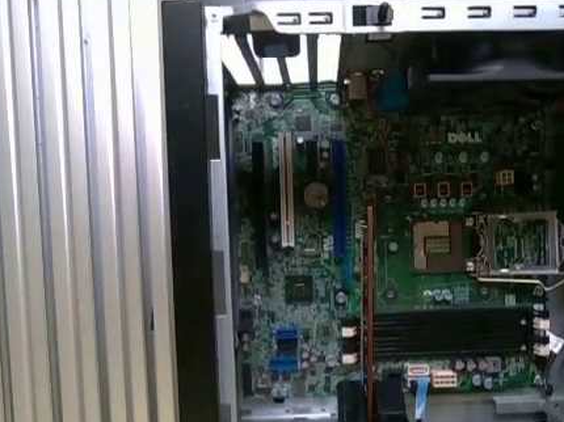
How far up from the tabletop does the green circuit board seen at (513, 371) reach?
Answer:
2.2 centimetres
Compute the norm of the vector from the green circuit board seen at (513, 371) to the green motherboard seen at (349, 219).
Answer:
17.9 centimetres
